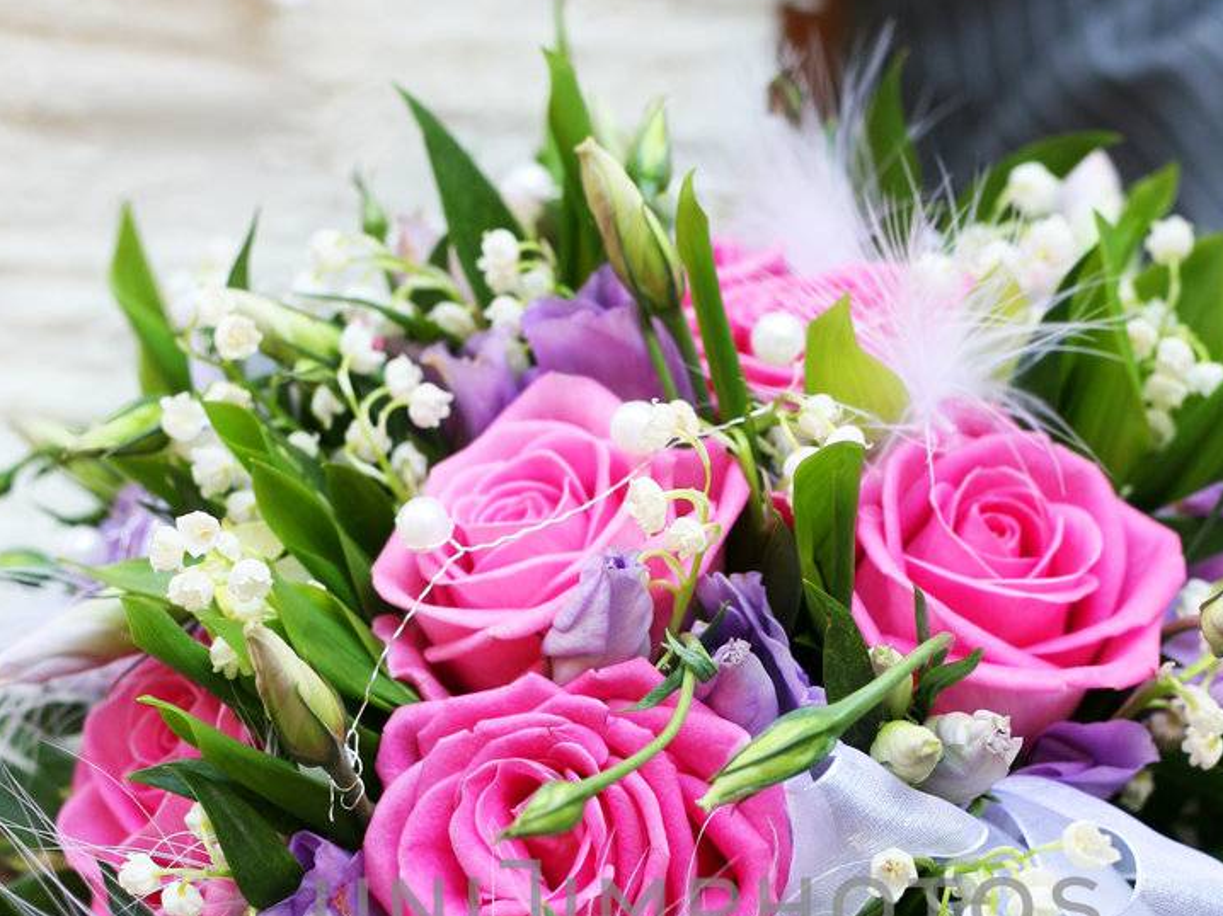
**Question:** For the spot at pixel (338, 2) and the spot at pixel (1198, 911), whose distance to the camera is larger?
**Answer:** The spot at pixel (338, 2).

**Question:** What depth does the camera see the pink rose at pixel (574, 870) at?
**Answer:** 491 mm.

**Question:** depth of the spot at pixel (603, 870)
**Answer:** 490 mm.

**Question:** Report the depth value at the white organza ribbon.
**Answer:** 514 mm.

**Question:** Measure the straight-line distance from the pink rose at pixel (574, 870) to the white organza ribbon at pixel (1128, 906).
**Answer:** 86 mm.

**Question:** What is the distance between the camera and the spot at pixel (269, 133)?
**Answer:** 692 mm.

